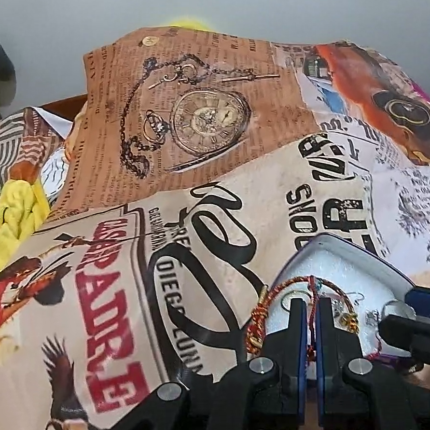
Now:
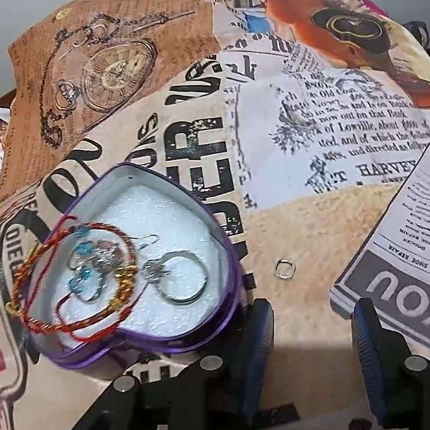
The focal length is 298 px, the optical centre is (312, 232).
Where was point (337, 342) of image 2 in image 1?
out of view
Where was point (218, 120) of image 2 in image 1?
[360, 202]
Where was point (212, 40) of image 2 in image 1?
[308, 114]
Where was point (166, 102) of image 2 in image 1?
[313, 176]
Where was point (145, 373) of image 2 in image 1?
hidden
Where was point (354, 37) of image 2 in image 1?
[408, 122]
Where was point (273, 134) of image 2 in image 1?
[398, 220]
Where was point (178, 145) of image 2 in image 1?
[333, 218]
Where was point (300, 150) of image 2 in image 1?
[419, 236]
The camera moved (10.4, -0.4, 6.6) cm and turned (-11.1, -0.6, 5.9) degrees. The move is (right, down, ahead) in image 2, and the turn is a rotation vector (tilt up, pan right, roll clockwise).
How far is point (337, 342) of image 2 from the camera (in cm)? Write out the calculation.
Same point in image 1: out of view, so can't triangulate
Depth ~ 12.5 cm
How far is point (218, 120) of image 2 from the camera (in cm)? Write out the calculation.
Same point in image 1: (360, 202)
Lens distortion: too large to triangulate
Depth ~ 18.6 cm
